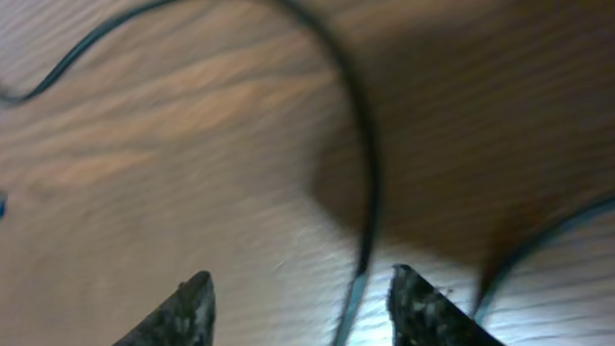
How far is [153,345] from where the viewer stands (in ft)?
0.204

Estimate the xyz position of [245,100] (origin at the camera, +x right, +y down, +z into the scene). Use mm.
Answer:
(-26, -31, 155)

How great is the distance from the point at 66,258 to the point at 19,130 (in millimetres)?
85

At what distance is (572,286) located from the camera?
0.372 ft

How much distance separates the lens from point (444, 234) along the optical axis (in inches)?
4.98

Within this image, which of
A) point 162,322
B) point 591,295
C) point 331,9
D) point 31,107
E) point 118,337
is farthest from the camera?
point 31,107

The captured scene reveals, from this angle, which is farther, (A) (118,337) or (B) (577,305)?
(A) (118,337)

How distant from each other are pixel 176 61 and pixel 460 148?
12.9cm

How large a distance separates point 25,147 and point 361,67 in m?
0.205

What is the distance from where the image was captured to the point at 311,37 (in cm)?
14.4

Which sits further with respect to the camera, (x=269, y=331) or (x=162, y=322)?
(x=269, y=331)

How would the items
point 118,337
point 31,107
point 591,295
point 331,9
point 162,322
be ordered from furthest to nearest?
point 31,107 → point 118,337 → point 331,9 → point 591,295 → point 162,322

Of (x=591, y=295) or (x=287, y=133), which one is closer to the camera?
(x=591, y=295)

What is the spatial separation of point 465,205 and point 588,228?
1.35 inches

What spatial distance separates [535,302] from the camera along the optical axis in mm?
117

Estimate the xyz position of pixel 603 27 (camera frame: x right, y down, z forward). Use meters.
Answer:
(0.087, -0.043, 0.111)

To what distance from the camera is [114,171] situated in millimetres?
184

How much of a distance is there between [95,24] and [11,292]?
6.70 inches

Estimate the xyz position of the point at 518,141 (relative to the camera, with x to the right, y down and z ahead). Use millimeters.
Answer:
(67, -10, 118)

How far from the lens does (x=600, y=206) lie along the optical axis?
0.363 feet

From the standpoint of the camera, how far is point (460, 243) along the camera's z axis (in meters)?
0.125

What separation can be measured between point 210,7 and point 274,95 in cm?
5.3

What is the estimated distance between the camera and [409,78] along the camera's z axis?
0.429 ft
